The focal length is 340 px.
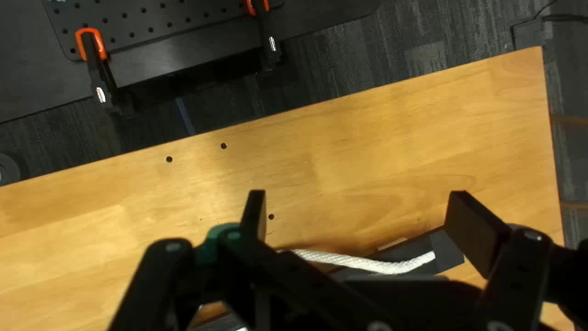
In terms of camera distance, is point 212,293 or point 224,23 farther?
point 224,23

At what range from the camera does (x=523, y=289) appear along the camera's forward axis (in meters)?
0.083

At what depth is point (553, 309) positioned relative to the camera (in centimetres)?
66.6

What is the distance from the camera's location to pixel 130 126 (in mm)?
1189

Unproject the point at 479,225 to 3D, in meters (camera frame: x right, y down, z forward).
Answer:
(0.072, 0.023, 0.133)

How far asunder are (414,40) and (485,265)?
1.381 meters

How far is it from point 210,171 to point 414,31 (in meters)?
1.157

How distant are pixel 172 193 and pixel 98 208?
102mm

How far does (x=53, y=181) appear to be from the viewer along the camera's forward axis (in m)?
0.466

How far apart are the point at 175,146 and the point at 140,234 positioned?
0.458ft

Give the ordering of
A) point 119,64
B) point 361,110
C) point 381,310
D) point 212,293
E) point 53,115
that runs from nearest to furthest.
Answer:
point 381,310 → point 212,293 → point 119,64 → point 361,110 → point 53,115

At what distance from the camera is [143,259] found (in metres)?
0.101

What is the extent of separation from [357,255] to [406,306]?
494 millimetres

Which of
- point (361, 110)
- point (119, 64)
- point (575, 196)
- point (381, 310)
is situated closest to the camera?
point (381, 310)

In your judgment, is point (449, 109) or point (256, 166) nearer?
point (256, 166)

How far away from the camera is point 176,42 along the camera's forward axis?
0.464 metres

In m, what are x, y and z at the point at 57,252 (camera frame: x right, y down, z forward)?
(-0.338, 0.120, 0.478)

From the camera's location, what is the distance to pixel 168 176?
19.35 inches

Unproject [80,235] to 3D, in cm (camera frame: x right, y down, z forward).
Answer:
(-30.6, 9.6, 48.1)

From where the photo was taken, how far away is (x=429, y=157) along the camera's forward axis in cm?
56.1

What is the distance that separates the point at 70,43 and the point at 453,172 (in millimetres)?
599

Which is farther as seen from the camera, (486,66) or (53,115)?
(53,115)

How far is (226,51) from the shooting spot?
1.565 ft
